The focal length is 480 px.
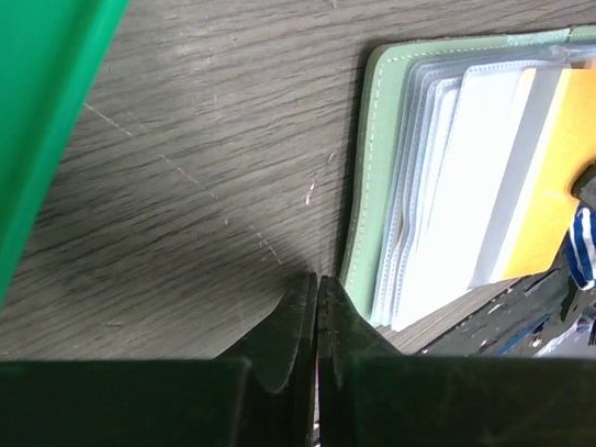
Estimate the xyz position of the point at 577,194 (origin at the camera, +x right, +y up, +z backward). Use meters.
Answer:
(0.109, 0.011, -0.178)

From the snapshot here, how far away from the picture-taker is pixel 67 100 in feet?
0.19

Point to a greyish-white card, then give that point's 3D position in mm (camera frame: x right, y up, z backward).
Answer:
[472, 179], at (58, 15, -155)

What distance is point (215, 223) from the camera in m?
0.12

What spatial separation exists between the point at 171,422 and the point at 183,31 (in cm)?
7.8

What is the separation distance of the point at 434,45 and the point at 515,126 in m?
0.05

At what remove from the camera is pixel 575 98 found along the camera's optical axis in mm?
162

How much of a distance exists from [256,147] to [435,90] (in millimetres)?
54

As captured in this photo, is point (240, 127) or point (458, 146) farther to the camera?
point (458, 146)

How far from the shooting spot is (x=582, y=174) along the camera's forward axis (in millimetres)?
180

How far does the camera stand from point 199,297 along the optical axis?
0.13 meters

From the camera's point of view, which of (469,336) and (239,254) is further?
(469,336)

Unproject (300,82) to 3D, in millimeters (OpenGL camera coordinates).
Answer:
(1, 33, -112)

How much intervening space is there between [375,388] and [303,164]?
9.6cm

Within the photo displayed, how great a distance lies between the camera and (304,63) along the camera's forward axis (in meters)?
0.11

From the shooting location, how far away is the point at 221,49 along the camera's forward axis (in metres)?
0.10

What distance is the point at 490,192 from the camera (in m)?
0.16

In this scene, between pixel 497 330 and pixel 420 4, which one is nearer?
pixel 420 4
